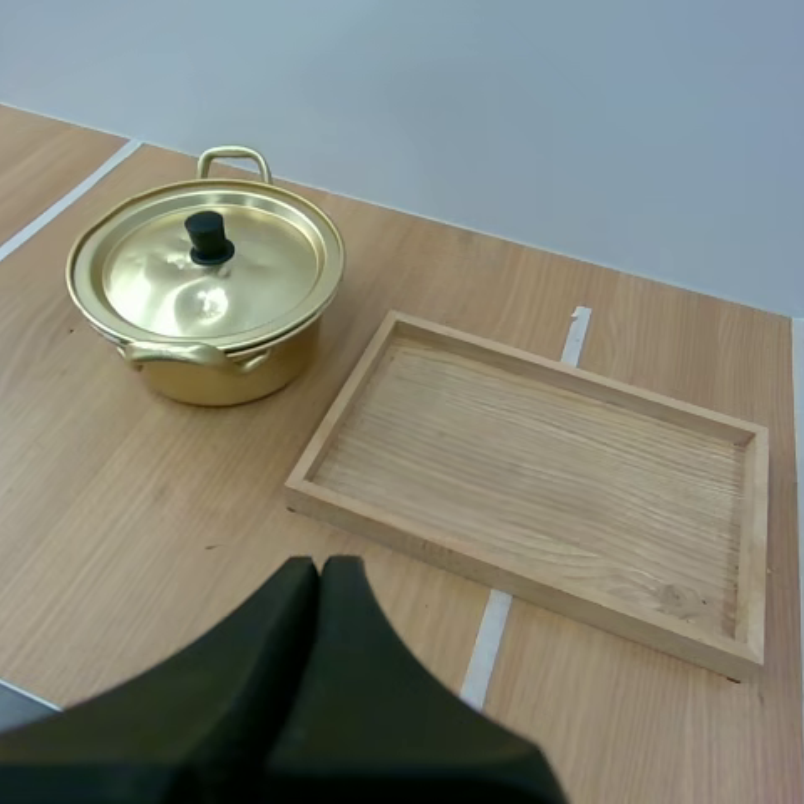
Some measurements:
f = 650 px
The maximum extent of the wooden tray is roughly 25.8cm.
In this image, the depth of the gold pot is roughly 39.3cm.
